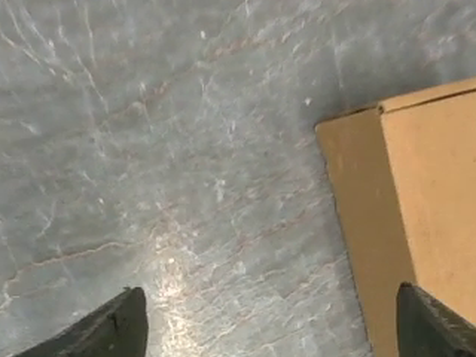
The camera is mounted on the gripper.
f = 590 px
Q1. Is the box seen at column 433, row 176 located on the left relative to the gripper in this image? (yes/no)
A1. No

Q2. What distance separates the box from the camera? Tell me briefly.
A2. Roughly 27.4 centimetres from the viewpoint.

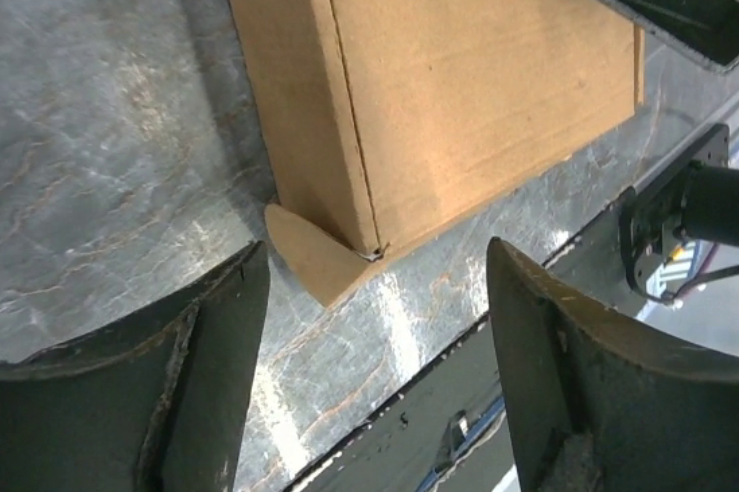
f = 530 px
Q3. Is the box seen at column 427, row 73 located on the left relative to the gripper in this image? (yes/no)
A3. No

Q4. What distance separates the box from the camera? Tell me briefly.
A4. Roughly 16.5 centimetres from the viewpoint.

